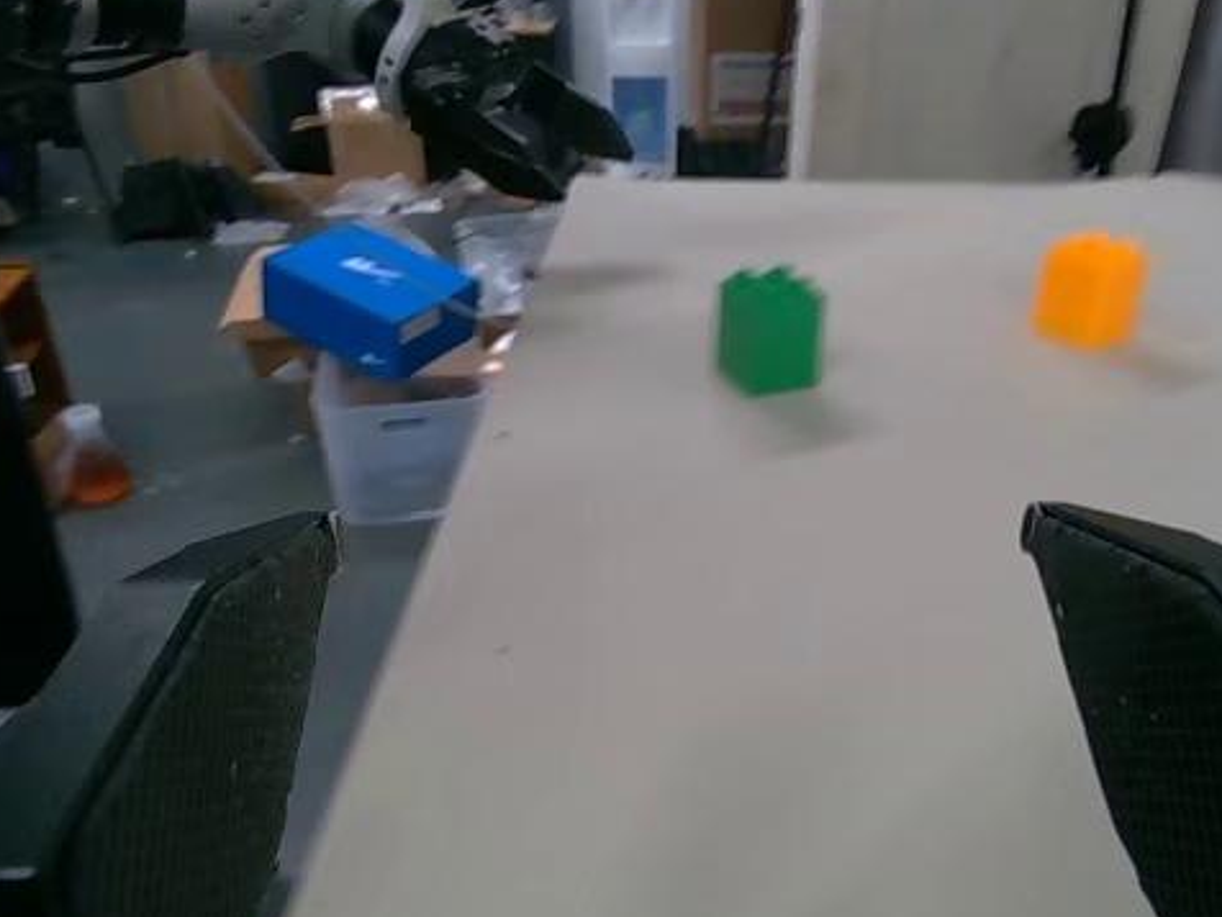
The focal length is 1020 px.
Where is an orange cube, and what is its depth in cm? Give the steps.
Location: (1087, 306)
Edge pixels: (1080, 344), (1101, 235)
Apparent span = √((1101 - 1080)² + (344 - 235)²) = 111 px
Actual span ≈ 4.7 cm
Depth = focal length · actual span / apparent span = 1020 · 4.7 / 111 = 43.2 cm
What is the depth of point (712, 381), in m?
0.416
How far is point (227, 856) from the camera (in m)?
0.074
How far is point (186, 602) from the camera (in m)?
0.074
